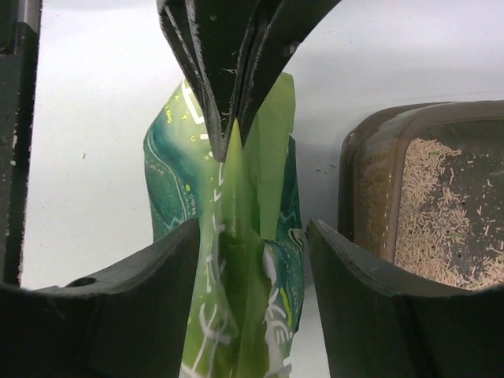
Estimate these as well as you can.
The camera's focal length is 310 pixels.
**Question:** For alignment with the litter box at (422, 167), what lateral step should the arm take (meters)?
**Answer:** 0.189 m right, roughly.

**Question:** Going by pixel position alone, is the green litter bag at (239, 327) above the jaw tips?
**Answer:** No.

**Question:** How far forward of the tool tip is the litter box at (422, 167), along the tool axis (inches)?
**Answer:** The litter box at (422, 167) is 6.2 in ahead.

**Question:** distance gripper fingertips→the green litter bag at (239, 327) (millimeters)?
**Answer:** Close to 58 mm.

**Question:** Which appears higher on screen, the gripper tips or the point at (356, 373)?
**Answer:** The gripper tips are higher in the photo.

